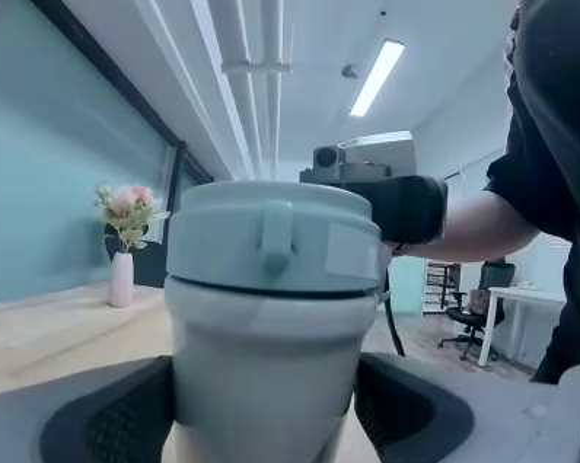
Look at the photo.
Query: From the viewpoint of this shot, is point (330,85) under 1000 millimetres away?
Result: no
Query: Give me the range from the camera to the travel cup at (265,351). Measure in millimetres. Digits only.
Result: 49
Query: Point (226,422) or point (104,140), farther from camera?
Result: point (104,140)
